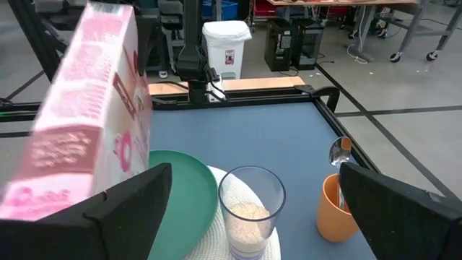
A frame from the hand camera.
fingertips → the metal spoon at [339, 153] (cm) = 29
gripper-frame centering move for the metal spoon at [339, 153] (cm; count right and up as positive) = 15, -10
